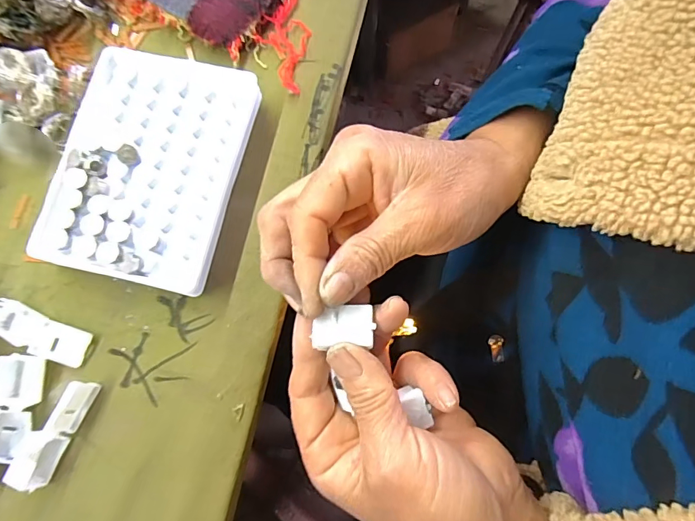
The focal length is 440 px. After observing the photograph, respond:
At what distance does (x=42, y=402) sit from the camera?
236 mm

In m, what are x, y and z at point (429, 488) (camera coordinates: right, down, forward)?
(0.032, 0.089, 0.172)

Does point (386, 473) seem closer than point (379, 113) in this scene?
Yes

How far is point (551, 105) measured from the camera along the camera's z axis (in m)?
0.215

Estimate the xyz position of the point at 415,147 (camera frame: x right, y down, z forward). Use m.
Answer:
(0.030, -0.050, 0.196)

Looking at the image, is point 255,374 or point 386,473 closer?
point 386,473

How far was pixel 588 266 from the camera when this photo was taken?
7.77 inches

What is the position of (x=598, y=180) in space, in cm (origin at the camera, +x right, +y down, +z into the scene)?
(9.9, -3.1, 17.4)

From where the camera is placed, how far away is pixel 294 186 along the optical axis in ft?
0.693

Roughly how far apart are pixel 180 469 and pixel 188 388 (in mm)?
41

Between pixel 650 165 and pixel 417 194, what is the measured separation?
0.085 metres

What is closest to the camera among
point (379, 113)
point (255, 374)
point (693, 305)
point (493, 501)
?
point (693, 305)

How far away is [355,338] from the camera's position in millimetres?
193

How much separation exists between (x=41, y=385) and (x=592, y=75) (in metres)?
0.315

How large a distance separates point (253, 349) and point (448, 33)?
3.476 feet

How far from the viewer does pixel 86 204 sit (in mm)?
236

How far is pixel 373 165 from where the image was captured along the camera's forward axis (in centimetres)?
19.2

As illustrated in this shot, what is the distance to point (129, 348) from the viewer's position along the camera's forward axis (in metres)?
0.245

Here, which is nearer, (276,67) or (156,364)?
(156,364)

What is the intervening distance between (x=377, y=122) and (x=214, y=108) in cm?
87.9

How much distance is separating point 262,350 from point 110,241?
98mm

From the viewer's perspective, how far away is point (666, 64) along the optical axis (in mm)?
167

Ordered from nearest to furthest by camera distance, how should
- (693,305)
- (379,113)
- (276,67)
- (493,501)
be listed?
(693,305) < (493,501) < (276,67) < (379,113)
